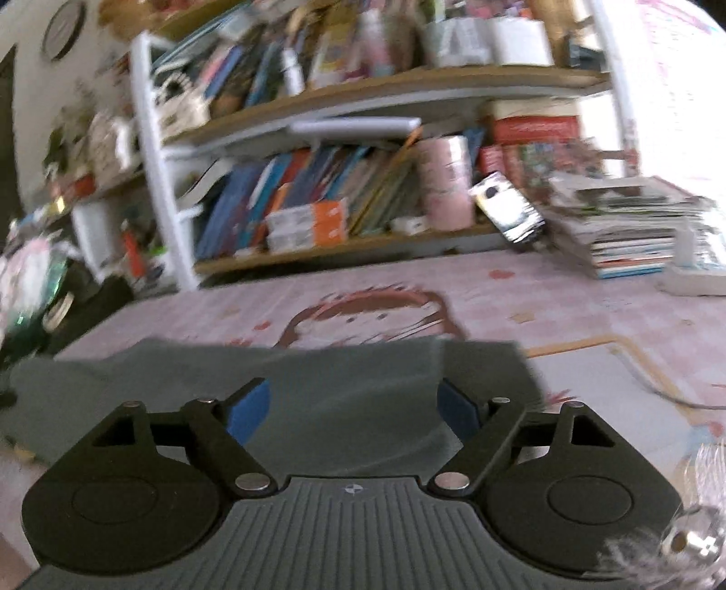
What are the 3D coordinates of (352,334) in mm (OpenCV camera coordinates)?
(2, 36, 365)

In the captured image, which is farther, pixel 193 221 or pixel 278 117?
pixel 193 221

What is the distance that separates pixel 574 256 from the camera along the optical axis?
427 mm

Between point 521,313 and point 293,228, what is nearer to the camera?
point 521,313

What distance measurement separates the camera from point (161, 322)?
52.5cm

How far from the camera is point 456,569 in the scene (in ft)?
0.114

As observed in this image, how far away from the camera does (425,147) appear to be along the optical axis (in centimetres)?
52.8

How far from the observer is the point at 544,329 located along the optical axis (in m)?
0.293

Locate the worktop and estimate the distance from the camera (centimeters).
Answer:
[567, 309], 31.8 centimeters

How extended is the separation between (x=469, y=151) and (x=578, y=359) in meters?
0.481

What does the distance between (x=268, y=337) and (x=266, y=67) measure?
0.553 metres

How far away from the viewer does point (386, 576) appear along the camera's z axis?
3.5cm

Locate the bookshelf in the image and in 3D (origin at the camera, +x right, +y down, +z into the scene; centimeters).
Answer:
(340, 204), at (-1.8, -17.6, 60.3)

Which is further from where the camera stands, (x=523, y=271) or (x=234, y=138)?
(x=234, y=138)

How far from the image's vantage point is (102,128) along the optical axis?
54.5cm

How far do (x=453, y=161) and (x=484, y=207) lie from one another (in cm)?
10.6

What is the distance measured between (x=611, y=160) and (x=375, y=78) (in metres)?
0.498

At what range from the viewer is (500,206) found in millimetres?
554

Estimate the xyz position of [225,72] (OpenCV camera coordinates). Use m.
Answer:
(-0.264, -0.481, 0.558)
